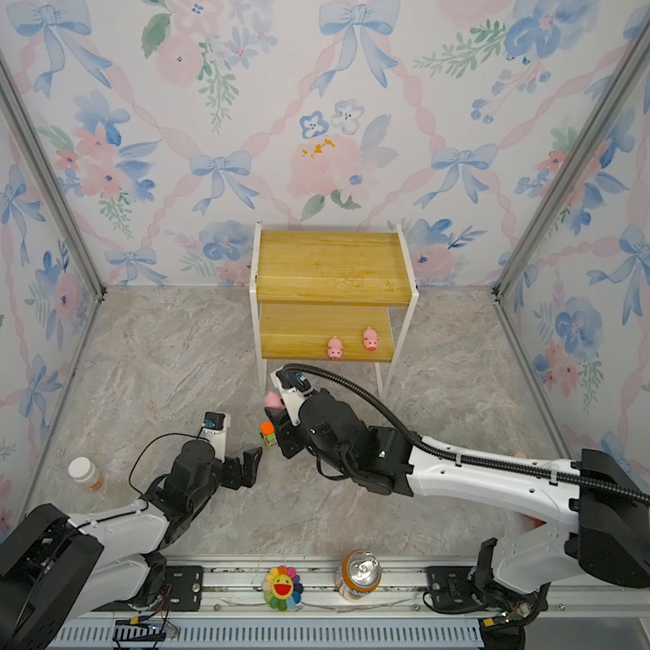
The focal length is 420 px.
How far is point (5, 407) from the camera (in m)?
0.843
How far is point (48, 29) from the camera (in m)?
0.766
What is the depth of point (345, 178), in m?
1.000
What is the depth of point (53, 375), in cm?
103.9
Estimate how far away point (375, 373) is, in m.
1.045
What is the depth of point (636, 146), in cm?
80.3
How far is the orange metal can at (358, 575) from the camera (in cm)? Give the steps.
True size ≈ 6.3 cm
Edge pixels: (340, 567), (377, 583)
Size in pixels = √((377 - 340)² + (583 - 567)²) = 40 px
Distance = focal length · true size / size in pixels = 420 · 6.3 / 40 = 66.2 cm
